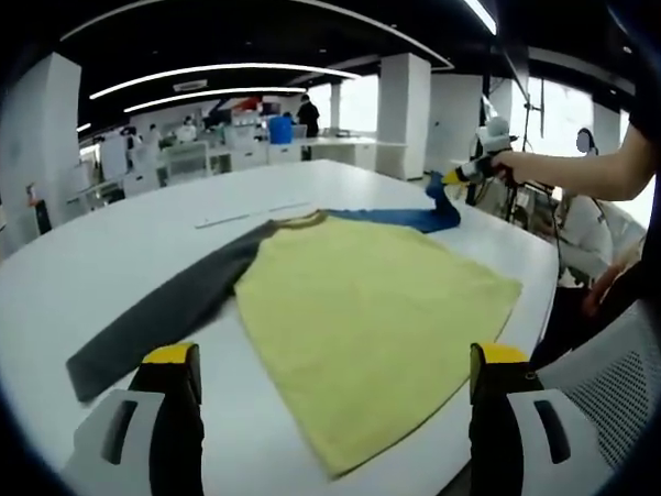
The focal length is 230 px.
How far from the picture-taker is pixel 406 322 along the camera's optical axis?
0.819 feet

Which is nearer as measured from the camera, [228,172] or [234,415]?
[234,415]

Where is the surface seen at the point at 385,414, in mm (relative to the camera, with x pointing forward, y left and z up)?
(157, -46, -141)

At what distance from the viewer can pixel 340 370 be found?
19.7 cm

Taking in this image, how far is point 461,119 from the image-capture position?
12.145 ft

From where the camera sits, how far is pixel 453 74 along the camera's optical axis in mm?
3406

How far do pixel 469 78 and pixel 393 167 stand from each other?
8.980ft

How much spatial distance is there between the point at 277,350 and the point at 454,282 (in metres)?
0.27

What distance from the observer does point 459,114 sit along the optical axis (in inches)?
145.81

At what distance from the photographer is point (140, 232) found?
441 millimetres

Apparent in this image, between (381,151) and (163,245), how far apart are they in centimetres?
434.4

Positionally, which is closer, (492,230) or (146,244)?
(146,244)

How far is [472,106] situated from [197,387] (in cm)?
528.5

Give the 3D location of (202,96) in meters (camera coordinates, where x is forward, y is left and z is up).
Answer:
(4.662, 3.511, 4.130)

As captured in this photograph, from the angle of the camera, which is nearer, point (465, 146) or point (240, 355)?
point (240, 355)

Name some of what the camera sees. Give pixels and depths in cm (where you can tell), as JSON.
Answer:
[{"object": "mesh chair", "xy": [609, 375]}, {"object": "white table", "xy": [106, 253]}, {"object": "thin pale strip", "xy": [249, 209], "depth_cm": 55.1}, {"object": "blue sleeve", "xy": [396, 218], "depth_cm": 51.1}]

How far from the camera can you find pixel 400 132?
385.1cm

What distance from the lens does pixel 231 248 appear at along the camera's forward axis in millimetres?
380
